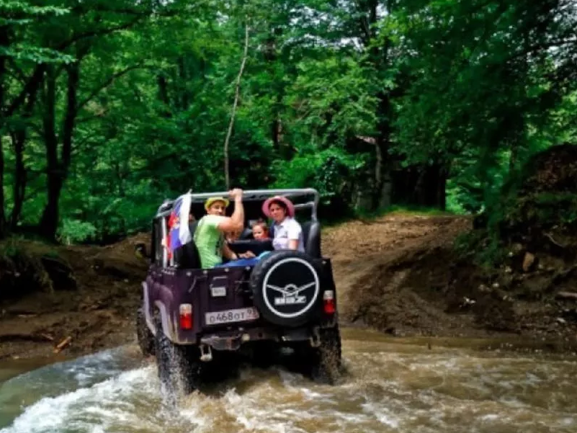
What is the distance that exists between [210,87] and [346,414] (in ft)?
55.6

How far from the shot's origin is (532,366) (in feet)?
22.2

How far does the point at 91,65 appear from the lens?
1606cm

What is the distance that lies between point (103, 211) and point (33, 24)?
762cm

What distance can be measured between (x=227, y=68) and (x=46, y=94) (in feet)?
23.8

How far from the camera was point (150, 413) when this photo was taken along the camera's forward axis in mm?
5470

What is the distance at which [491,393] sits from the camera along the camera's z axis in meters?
5.71

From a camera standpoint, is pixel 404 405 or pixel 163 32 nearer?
pixel 404 405

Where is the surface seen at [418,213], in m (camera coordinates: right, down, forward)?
(4.39, -0.09, 20.74)

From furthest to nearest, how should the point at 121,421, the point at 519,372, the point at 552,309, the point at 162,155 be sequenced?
1. the point at 162,155
2. the point at 552,309
3. the point at 519,372
4. the point at 121,421

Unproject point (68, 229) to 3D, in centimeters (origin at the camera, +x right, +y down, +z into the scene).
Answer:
(-666, 39, 1777)

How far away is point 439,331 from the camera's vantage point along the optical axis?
910 cm

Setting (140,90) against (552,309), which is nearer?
(552,309)

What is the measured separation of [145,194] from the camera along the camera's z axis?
17.1 metres

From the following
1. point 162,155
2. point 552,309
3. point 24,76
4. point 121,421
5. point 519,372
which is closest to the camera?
point 121,421

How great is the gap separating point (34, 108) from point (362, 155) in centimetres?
1132

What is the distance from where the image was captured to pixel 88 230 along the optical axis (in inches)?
702

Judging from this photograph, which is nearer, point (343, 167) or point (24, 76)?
point (24, 76)

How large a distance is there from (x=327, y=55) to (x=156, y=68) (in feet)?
22.3

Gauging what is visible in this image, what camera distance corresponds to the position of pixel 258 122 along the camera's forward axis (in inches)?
800

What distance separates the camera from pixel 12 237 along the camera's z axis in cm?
1149

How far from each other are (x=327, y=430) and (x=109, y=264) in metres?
8.39

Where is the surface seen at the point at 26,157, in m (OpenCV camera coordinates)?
(-7.64, -1.72, 17.08)
